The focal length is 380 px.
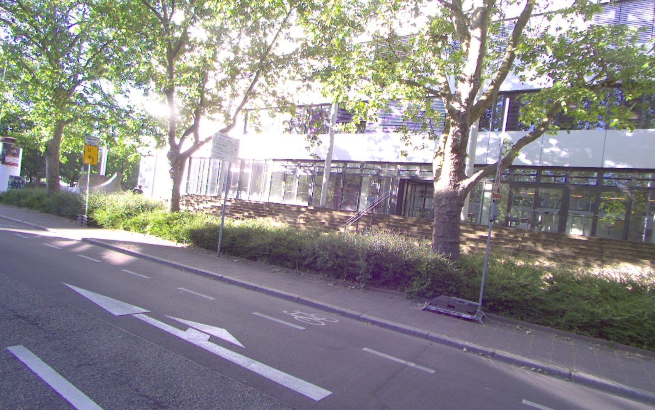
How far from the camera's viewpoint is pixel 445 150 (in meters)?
9.06

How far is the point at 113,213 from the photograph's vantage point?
1490 cm

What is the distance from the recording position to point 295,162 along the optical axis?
29.9 m

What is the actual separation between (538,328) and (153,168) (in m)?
35.9

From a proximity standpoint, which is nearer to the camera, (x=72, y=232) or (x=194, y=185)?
(x=72, y=232)

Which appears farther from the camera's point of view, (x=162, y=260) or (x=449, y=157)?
(x=162, y=260)

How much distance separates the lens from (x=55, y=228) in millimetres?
13768

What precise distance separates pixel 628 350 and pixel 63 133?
983 inches

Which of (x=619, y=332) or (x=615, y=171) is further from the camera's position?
(x=615, y=171)

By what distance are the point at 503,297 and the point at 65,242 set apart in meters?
12.0

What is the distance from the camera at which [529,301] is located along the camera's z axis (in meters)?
7.10

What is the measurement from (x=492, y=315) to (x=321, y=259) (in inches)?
157

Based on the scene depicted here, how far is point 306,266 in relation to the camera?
9.91 metres

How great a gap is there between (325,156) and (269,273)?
16.5m

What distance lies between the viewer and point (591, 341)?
6394 mm

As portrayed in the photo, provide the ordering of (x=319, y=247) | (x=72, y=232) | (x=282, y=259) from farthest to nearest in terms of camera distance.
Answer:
1. (x=72, y=232)
2. (x=282, y=259)
3. (x=319, y=247)

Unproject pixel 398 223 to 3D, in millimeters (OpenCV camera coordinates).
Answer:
(3277, 817, 17152)

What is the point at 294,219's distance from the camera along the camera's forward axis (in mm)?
19097

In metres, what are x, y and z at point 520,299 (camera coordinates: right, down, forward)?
(3.75, 1.76, 7.18)

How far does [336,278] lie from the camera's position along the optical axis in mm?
9320

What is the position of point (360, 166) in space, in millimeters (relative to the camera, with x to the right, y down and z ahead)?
(2542, -2886, 29429)

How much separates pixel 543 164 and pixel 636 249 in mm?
6597

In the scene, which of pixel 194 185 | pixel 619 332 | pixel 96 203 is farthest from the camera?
pixel 194 185
